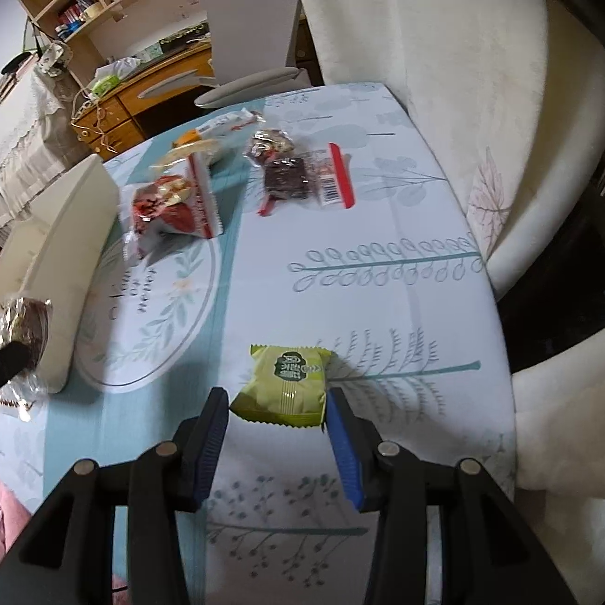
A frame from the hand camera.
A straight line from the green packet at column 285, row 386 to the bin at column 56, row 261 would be 0.28 m long.
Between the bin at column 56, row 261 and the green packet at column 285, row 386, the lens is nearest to the green packet.
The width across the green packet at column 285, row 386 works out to 0.04 m.
